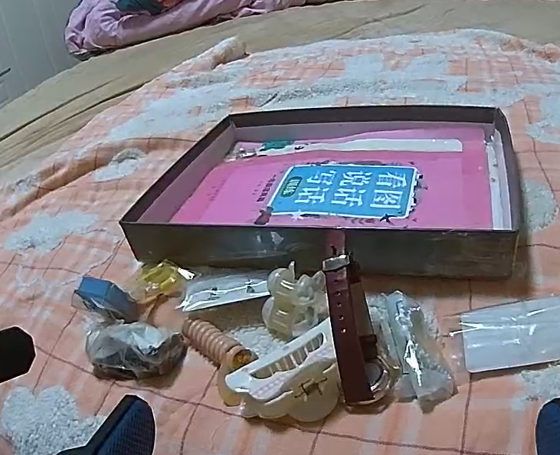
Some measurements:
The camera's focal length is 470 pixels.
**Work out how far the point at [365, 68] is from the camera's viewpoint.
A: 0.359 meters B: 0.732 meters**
B

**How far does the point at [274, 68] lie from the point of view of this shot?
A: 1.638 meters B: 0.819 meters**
B

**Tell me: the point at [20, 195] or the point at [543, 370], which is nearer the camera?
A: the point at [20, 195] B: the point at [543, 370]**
B

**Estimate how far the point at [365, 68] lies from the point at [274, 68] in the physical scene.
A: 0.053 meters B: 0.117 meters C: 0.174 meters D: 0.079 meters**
C

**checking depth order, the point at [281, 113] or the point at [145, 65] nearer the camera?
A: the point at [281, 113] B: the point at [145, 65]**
A

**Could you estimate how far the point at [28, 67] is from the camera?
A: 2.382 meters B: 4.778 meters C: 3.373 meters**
A

